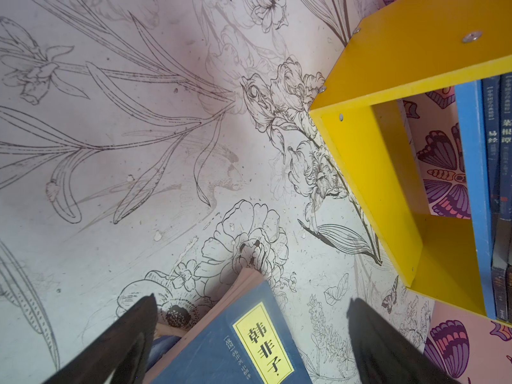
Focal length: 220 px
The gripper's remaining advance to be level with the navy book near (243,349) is 0.05 m.
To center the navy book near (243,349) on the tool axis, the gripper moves 0.01 m left and 0.11 m down.
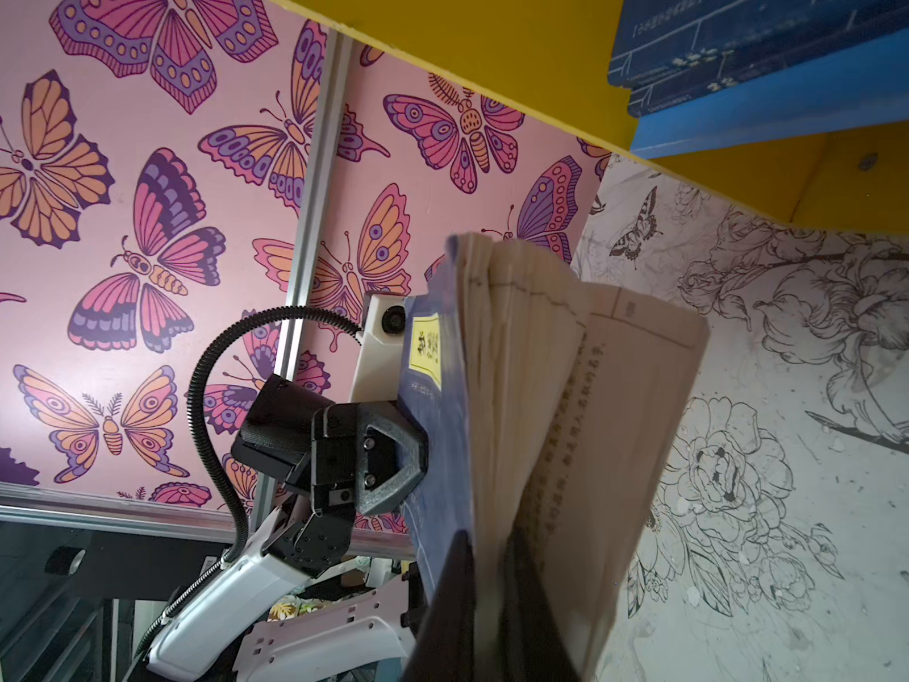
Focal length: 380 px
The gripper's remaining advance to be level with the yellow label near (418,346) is 0.13 m.
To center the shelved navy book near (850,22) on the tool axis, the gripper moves 0.11 m right and 0.11 m up.
